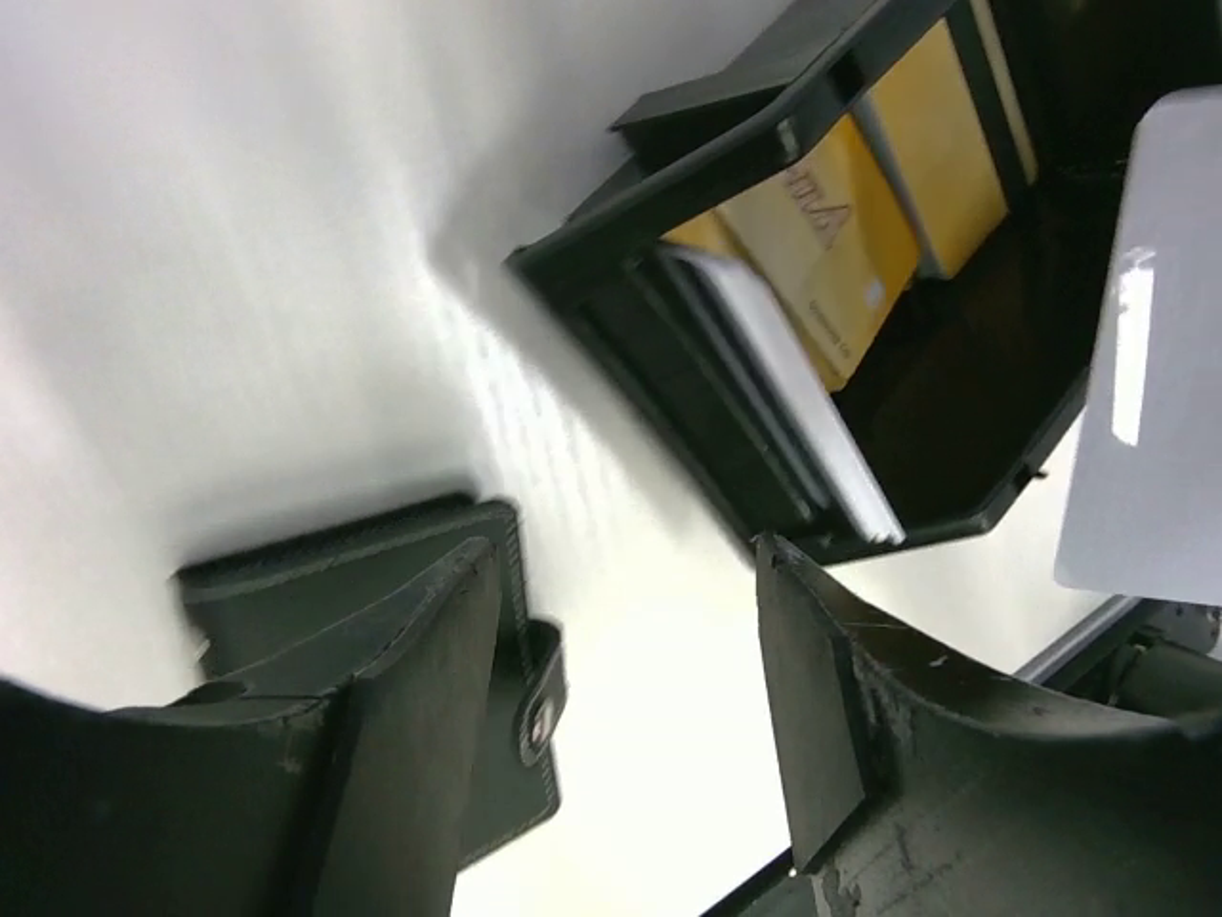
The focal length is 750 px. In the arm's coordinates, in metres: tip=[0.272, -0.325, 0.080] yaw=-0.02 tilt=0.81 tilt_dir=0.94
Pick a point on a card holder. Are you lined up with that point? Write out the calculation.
Card holder: at (260, 600)
Going straight down, the gripper lands at: (506, 485)
Offset right in the picture ≈ -0.065 m
Offset up in the picture ≈ -0.014 m
Picture right, in the arm's axes = (cos(yaw), sin(yaw)) = (cos(-0.02), sin(-0.02)) = (1.000, -0.020)
Picture up, in the arm's axes = (-sin(yaw), cos(yaw)) = (0.020, 1.000)
Move = offset right · picture right + offset up · picture up = -0.065 · (1.000, -0.020) + (-0.014) · (0.020, 1.000) = (-0.065, -0.013) m
Goal = tip + move = (0.272, -0.325) + (-0.065, -0.013) = (0.207, -0.338) m
Length of the move = √((-0.065)² + (-0.013)²) = 0.066 m
Lined up (within 0.02 m)? 0.066 ≥ 0.02, so no
